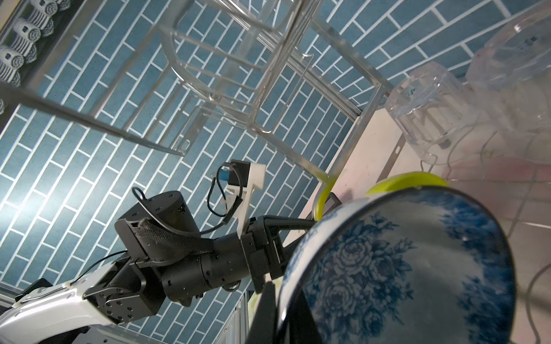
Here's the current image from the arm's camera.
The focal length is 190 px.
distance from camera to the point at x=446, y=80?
201 mm
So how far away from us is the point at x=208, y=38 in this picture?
601 mm
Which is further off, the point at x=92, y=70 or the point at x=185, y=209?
the point at x=92, y=70
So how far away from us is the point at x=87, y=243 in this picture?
589 mm
